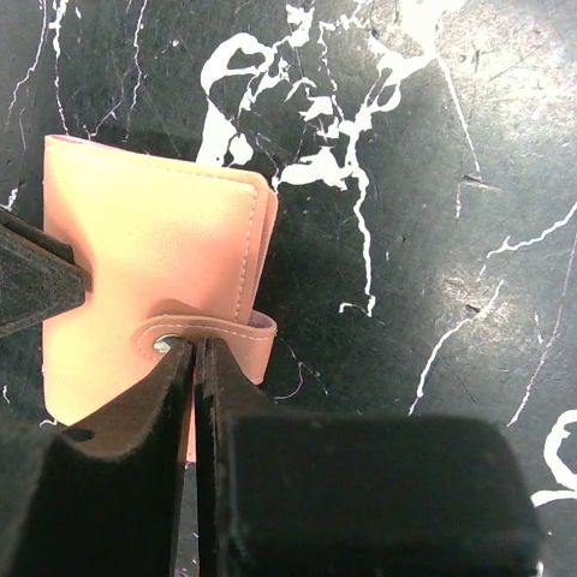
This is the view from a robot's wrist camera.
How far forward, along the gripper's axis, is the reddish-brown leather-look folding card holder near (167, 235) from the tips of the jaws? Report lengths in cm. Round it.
2 centimeters.
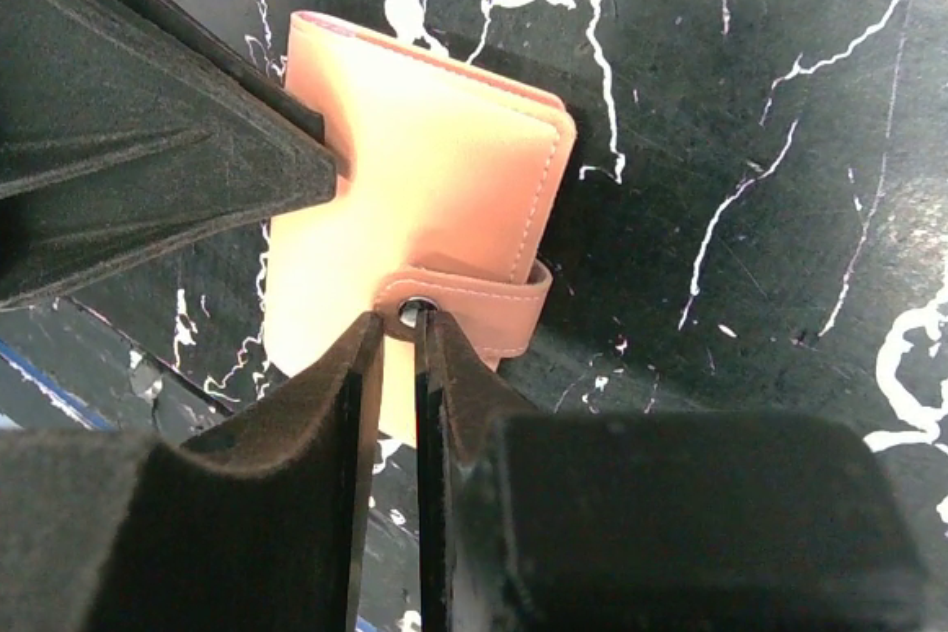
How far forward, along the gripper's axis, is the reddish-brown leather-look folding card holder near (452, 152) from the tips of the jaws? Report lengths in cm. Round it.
3 centimeters.
